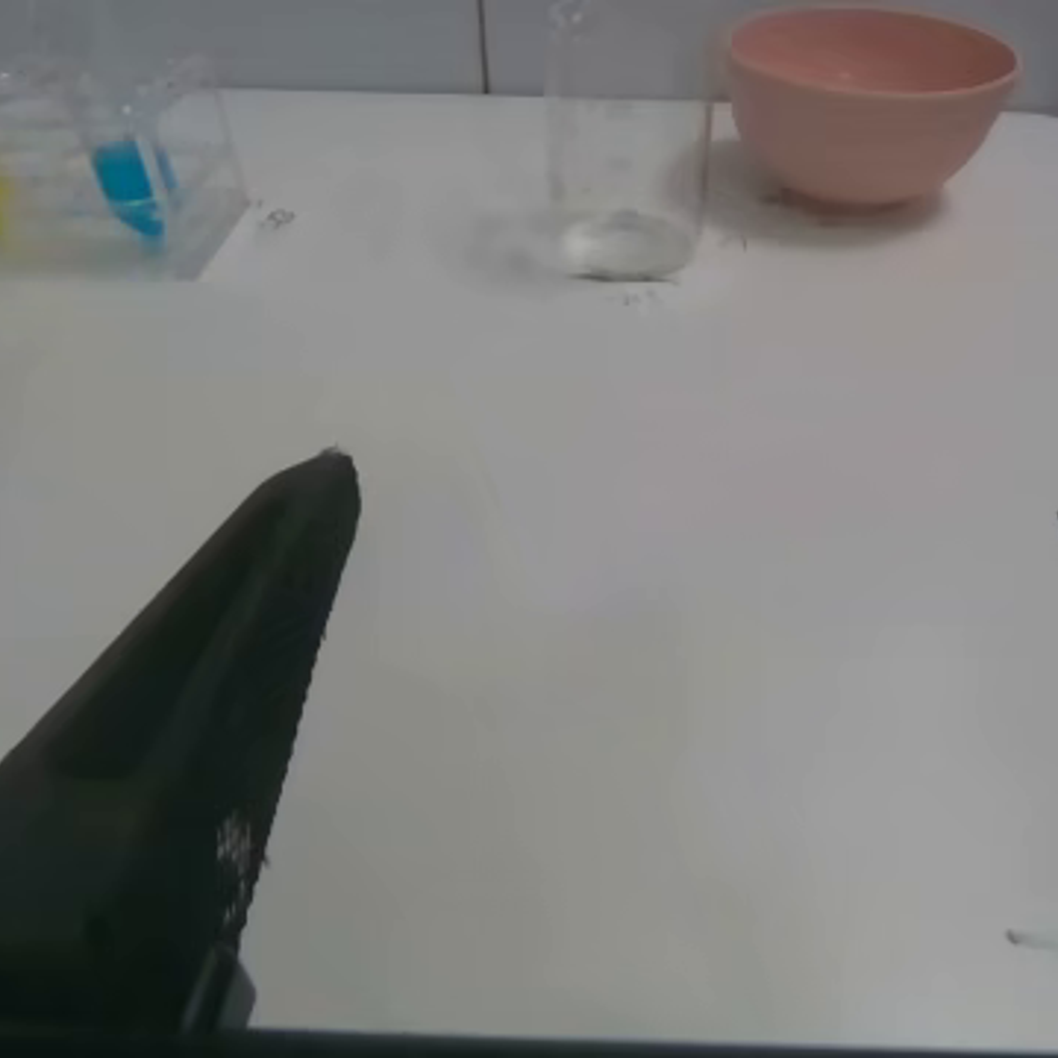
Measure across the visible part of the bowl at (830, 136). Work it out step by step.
Real span ≈ 12.6 cm
Opposite edges: (733, 107), (1000, 107)
Span in the image = 1000 − 733 = 267 px
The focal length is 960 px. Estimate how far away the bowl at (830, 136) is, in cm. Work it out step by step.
Depth = focal length × real span / span in the image = 960 × 12.6 / 267 = 45.3 cm
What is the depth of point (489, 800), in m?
0.248
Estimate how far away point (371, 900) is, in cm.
22.7
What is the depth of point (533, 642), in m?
0.288
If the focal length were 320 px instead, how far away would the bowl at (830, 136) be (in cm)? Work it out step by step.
Depth = focal length × real span / span in the image = 320 × 12.6 / 267 = 15.1 cm
